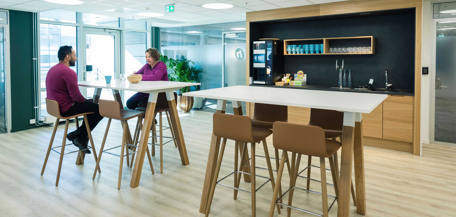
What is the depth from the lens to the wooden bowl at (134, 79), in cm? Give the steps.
Edge pixels: (127, 78), (141, 78)
Real span across the line of sight ≈ 17.3 cm
Span in pixels = 141 - 127 = 14 px
Focal length ≈ 310 px
Distance from the camera = focal length * real span / span in pixels = 310 * 17.3 / 14 = 383.1 cm
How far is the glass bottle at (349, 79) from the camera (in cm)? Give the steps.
Edge pixels: (350, 69), (348, 87)
Real span across the line of sight ≈ 30.6 cm
Span in pixels = sqrt((350 - 348)^2 + (87 - 69)^2) = 18 px
Distance from the camera = focal length * real span / span in pixels = 310 * 30.6 / 18 = 527.0 cm
